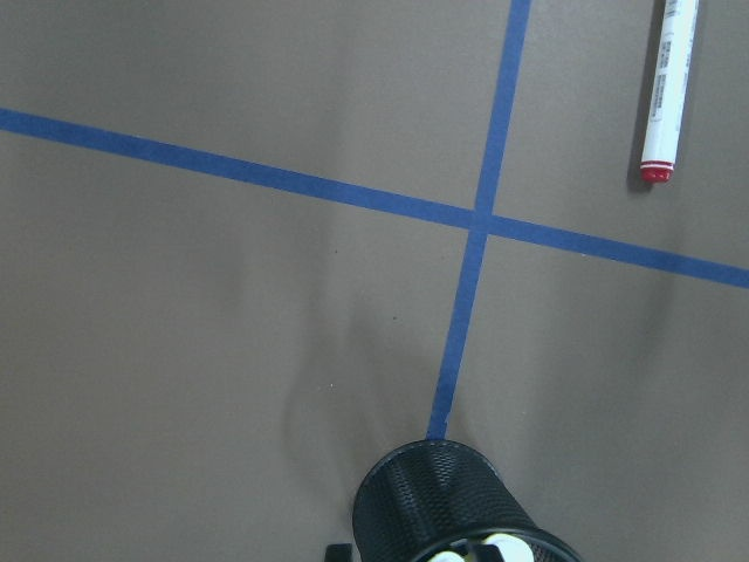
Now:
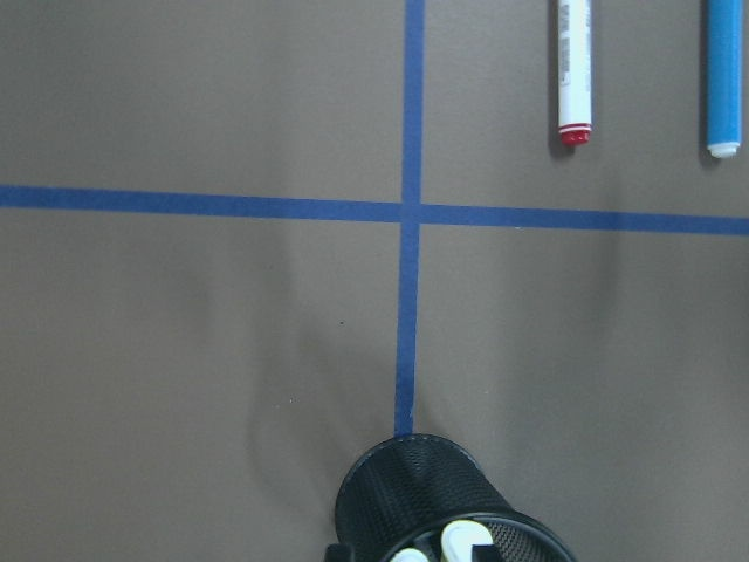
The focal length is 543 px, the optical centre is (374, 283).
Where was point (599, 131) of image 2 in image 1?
[680, 172]
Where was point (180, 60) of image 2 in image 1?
[283, 35]
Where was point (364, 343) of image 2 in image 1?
[412, 342]
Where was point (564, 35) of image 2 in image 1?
[662, 71]
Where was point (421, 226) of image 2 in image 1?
[489, 237]
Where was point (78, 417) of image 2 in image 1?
[125, 366]
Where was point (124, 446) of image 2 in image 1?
[163, 402]
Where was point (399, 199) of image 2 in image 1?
[472, 206]
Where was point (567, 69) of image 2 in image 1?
[659, 105]
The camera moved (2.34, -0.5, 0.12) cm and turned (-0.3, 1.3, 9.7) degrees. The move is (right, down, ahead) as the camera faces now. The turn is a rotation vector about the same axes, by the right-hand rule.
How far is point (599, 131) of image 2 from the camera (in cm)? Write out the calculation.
Same point in image 1: (680, 172)
Lens distortion: small
Without the rotation = (680, 172) rotated by (0.3, -1.3, -9.7) degrees = (641, 122)
Parallax in x = 641 - 599 = 42 px
Pixels from centre = 641 - 374 = 267 px
Depth = (focal length * move right - pixels from centre * move ahead) / parallax = (543 * 2.34 - 267 * 0.12) / 42 = (1270.62 - 32.04) / 42 = 1238.58 / 42 = 29.5 cm
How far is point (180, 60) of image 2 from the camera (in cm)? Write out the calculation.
Same point in image 1: (283, 35)
Lens distortion: small
Without the rotation = (283, 35) rotated by (0.3, -1.3, -9.7) degrees = (229, 50)
Parallax in x = 229 - 180 = 49 px
Pixels from centre = 229 - 374 = -145 px
Depth = (focal length * move right - pixels from centre * move ahead) / parallax = (543 * 2.34 - (-145) * 0.12) / 49 = (1270.62 - (-17.4)) / 49 = 1288.02 / 49 = 26.3 cm
